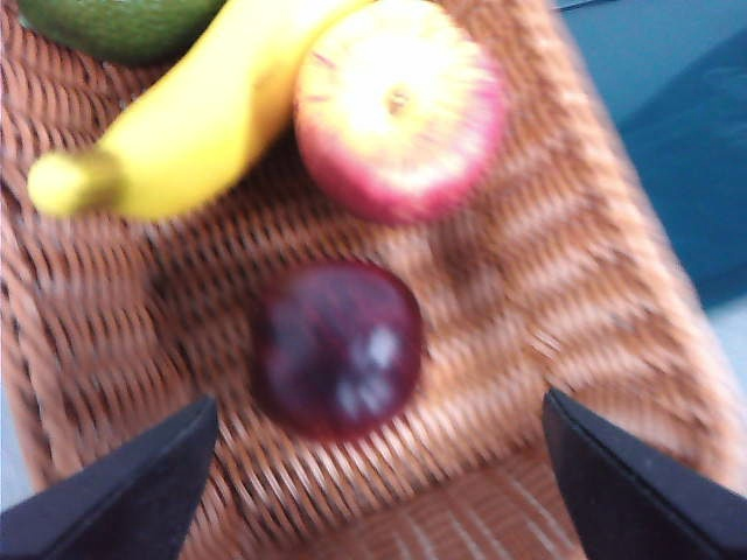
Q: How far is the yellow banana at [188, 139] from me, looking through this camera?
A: 163 mm
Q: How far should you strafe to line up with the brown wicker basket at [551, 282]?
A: right: 62 mm
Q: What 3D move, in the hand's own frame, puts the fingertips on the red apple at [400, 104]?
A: right: 5 mm / up: 65 mm / forward: 64 mm
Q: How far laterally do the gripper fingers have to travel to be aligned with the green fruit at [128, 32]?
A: left: 89 mm
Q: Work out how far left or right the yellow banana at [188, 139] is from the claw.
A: left: 60 mm
